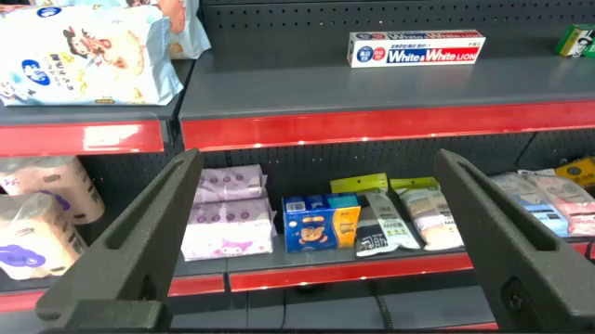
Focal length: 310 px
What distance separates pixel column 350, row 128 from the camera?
42.0 cm
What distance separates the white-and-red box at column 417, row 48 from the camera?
48.7 cm
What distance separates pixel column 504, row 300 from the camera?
8.9 cm
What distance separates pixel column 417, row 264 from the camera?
73.3 cm
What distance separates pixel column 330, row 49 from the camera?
55.9 cm
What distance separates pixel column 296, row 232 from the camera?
68.4 cm
